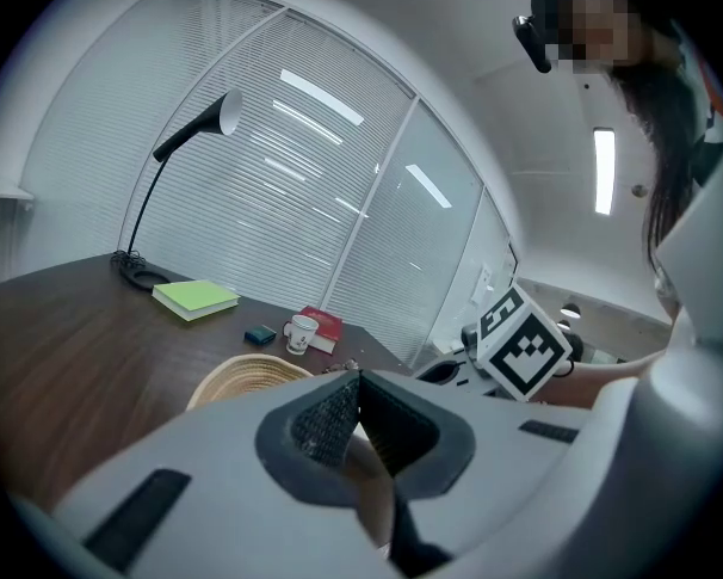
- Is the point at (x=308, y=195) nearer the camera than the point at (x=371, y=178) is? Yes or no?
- Yes.
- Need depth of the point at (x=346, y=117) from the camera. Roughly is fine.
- 29 in.
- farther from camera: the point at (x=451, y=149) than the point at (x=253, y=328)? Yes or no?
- Yes.
